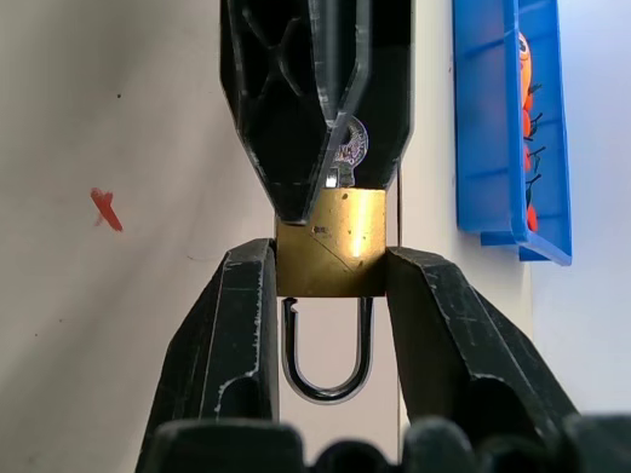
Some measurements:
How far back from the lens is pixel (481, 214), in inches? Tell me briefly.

Pixel (481, 214) has a depth from the camera of 15.9 inches.

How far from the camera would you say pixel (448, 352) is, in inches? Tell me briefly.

Judging by eye, pixel (448, 352) is 2.7 inches from the camera.

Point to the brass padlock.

(332, 258)

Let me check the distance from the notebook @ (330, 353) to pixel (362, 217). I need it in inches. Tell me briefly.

I don't see the notebook anywhere in the frame.

